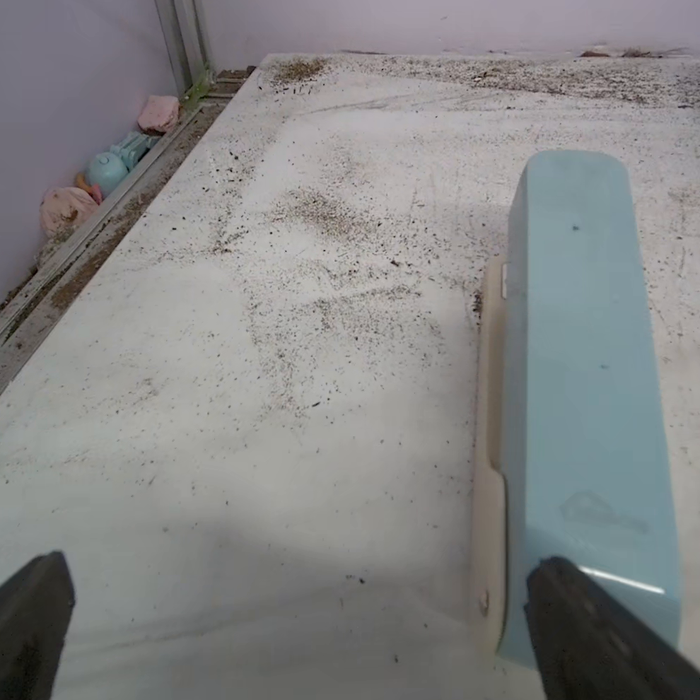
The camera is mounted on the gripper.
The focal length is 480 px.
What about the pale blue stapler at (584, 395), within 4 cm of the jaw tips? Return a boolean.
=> false
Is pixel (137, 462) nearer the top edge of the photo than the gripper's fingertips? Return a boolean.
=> true
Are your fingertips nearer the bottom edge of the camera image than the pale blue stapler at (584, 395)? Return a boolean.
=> true
